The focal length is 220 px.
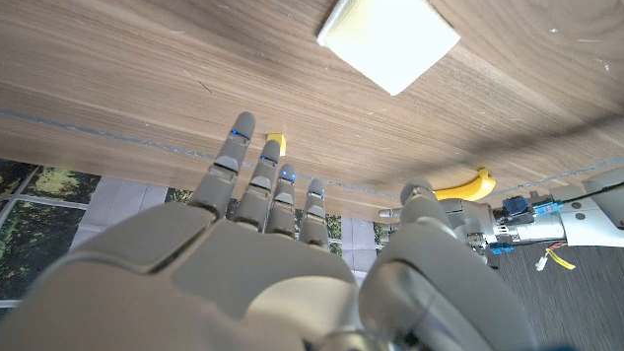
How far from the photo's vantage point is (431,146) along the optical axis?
38.1cm

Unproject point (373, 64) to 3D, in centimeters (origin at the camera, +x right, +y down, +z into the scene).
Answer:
(6.0, -10.0, 21.7)

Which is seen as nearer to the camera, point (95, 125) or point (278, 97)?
point (278, 97)

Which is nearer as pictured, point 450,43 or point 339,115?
point 450,43

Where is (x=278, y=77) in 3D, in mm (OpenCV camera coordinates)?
(-39, -106, 262)

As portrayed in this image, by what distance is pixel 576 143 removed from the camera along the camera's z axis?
353 millimetres

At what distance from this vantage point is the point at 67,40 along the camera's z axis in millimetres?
234

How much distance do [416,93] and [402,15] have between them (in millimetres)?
112

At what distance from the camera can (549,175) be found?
0.46 m

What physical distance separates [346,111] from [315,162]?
0.522 feet

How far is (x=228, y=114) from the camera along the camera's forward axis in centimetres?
33.0

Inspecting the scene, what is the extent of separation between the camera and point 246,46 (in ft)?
0.75

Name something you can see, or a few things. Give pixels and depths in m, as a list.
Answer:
- light square (387, 29): 0.188 m

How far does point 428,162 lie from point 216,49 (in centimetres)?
39.5

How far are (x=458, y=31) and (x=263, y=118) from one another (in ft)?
0.82

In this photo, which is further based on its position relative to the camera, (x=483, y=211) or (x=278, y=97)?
(x=483, y=211)

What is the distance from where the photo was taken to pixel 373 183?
0.54 m

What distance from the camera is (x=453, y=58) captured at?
0.751 feet
